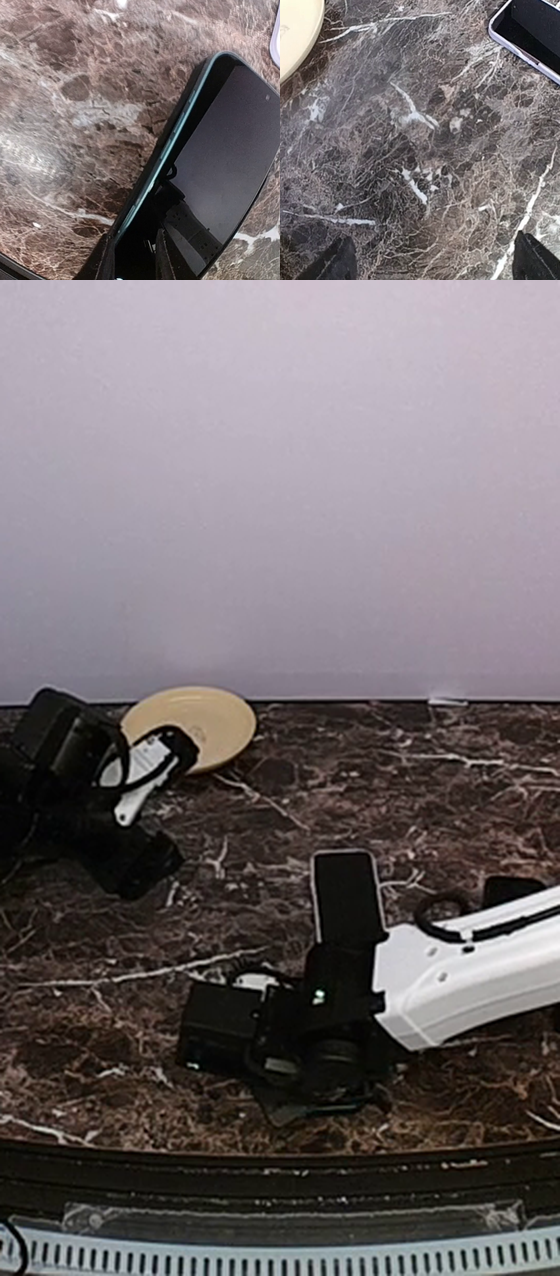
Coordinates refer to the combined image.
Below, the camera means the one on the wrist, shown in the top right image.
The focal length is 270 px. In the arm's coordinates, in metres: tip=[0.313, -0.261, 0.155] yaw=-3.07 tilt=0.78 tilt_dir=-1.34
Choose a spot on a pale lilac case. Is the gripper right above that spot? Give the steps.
Pale lilac case: at (554, 77)
Going straight down, the gripper lands at: (460, 222)
Error right in the picture ≈ 0.099 m
Error up in the picture ≈ 0.129 m
Picture right, in the arm's axes = (cos(yaw), sin(yaw)) = (cos(-3.07), sin(-3.07)) = (-0.997, -0.072)
Picture up, in the arm's axes = (-sin(yaw), cos(yaw)) = (0.072, -0.997)
Move = error right · picture right + error up · picture up = 0.099 · (-0.997, -0.072) + 0.129 · (0.072, -0.997) = (-0.089, -0.136) m
Goal = tip + move = (0.313, -0.261) + (-0.089, -0.136) = (0.224, -0.397) m
Length of the move = √((-0.089)² + (-0.136)²) = 0.163 m
Lined up (within 0.02 m)? 0.163 ≥ 0.02, so no
